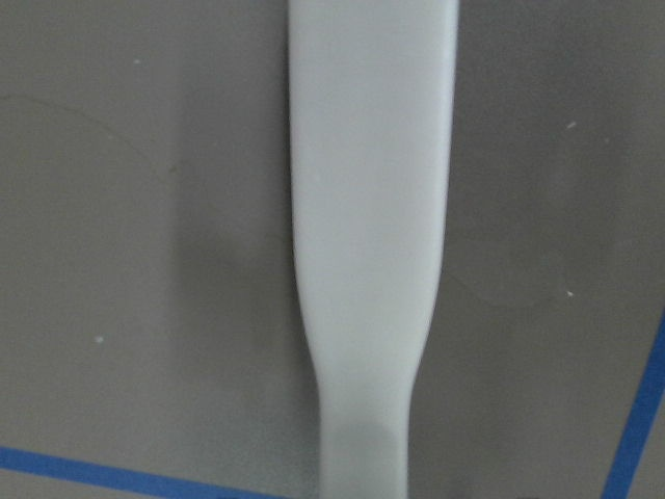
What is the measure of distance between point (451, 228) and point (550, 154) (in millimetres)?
42

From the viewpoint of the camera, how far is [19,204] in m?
0.176

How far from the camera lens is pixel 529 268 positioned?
0.175 meters

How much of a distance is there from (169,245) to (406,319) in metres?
0.090

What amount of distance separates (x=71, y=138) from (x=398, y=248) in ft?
0.400

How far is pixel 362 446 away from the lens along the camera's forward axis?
165mm

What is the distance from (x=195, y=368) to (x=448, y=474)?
10.9 centimetres

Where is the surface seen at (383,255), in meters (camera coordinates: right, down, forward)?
(0.016, 0.002, 0.154)

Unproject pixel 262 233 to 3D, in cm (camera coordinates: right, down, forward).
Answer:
(-2.6, -0.5, 17.5)

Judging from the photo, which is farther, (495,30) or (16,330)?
(16,330)

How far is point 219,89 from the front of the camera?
166 mm

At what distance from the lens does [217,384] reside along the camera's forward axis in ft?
0.617

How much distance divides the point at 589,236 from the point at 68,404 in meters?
0.210

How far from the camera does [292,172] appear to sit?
0.163 m

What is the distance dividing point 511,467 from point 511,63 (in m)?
0.152

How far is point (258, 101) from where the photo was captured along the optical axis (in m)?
0.166

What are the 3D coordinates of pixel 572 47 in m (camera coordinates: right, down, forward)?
(0.079, -0.067, 0.160)

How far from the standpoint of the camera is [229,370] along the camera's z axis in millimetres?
187

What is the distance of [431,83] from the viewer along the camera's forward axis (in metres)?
0.149

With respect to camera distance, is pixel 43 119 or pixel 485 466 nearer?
pixel 43 119
